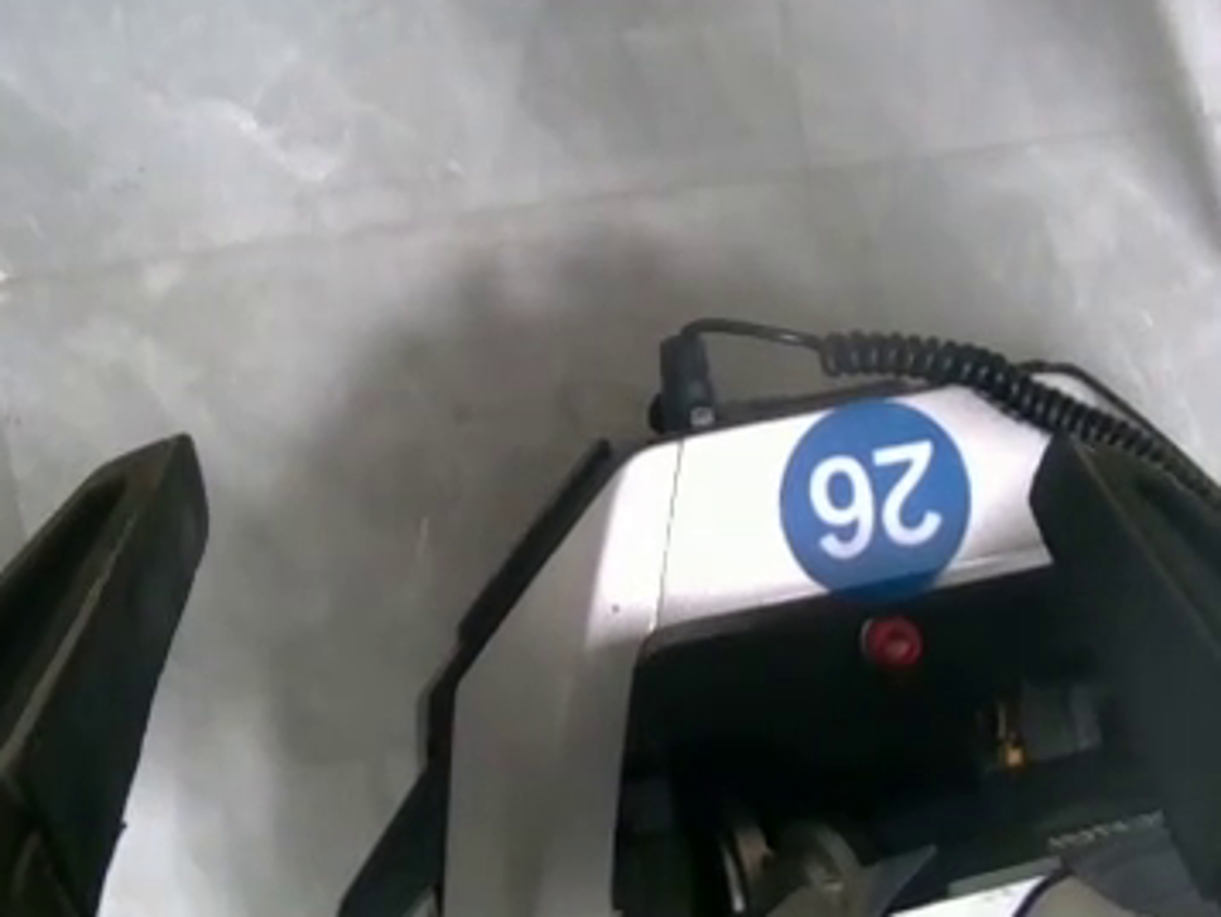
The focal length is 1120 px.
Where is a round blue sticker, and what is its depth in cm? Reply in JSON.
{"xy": [877, 491], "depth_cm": 53.4}
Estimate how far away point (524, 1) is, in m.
0.71
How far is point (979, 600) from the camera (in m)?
0.55
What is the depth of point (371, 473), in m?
0.73
